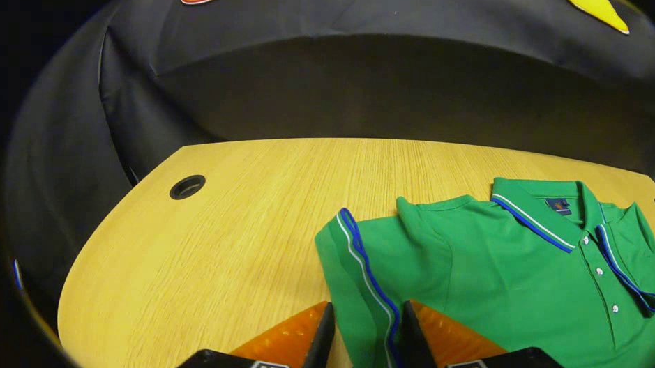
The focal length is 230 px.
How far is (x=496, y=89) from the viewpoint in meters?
0.189

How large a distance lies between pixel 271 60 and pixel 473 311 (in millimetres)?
334

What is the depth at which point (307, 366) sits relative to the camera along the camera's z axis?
0.196ft

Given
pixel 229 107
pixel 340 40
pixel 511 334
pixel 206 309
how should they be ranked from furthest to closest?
pixel 229 107
pixel 340 40
pixel 206 309
pixel 511 334

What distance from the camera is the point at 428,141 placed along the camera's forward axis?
0.275m

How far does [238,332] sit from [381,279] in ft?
0.380

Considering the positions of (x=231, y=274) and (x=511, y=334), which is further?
(x=231, y=274)

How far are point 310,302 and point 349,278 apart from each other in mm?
34

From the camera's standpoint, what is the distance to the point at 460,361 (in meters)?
0.048

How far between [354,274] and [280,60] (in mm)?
260

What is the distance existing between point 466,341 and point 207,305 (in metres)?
0.180

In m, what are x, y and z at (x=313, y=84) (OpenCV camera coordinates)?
(-0.021, -0.136, 0.245)

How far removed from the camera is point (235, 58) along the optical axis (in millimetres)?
216

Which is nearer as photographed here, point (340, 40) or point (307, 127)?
point (340, 40)

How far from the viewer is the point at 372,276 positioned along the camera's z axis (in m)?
0.139

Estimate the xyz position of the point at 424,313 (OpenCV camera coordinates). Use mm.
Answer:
(52, 82, 96)

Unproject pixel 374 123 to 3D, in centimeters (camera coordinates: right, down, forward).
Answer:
(5.7, -8.9, 27.3)

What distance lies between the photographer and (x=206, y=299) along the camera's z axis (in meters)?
0.140

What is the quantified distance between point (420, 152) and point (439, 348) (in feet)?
0.795

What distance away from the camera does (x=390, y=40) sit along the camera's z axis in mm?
181

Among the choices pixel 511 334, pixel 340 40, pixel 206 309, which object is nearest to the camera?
pixel 511 334

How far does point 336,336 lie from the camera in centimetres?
11.0

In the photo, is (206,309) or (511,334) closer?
(511,334)
